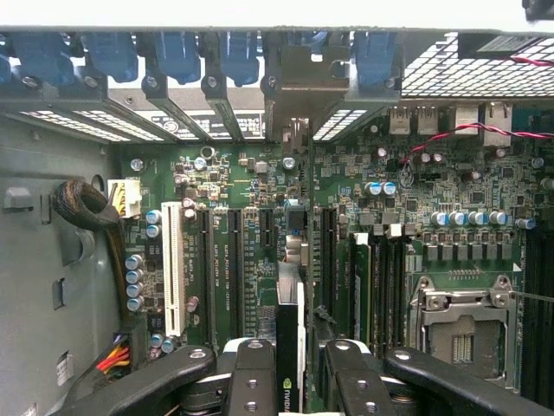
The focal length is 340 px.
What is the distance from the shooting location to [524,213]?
0.762 feet

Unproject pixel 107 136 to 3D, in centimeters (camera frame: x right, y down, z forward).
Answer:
(-9.5, -4.3, 19.1)

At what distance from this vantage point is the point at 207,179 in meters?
0.225

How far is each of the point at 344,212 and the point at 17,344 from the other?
0.185 metres

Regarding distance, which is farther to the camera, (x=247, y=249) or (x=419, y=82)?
(x=247, y=249)

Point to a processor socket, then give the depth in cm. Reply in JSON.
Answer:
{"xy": [459, 324], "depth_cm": 23.3}

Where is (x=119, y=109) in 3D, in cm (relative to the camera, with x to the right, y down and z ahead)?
(-6.2, -4.0, 13.3)

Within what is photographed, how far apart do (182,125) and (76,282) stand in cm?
10.2

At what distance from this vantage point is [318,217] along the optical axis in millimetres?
226

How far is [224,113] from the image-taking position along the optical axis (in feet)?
0.471

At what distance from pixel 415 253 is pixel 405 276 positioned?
0.017 meters

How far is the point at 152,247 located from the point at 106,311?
0.048 meters

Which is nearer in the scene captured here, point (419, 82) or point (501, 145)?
point (419, 82)

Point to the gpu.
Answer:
(291, 341)

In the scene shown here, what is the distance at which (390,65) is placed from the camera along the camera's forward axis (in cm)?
10.6

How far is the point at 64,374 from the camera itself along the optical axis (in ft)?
0.562

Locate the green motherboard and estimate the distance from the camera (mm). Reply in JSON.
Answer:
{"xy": [233, 181], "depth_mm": 226}

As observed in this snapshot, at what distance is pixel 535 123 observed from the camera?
0.738 feet

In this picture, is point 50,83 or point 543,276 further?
point 543,276

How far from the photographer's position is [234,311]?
0.753 feet
